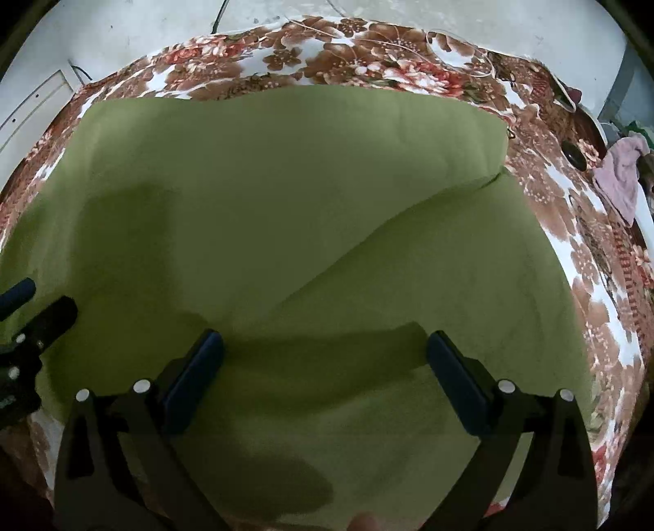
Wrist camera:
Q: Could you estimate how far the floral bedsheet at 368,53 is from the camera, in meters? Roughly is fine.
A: The depth is 0.38 m.
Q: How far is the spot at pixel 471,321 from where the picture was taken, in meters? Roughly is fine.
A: It's 0.15 m away.
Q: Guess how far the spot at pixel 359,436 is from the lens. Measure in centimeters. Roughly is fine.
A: Depth: 11 cm.
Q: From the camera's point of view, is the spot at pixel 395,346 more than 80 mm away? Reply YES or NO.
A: YES
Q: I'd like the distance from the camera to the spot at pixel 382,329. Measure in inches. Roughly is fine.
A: Maybe 5 in.
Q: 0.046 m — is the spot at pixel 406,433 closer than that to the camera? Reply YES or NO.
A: NO
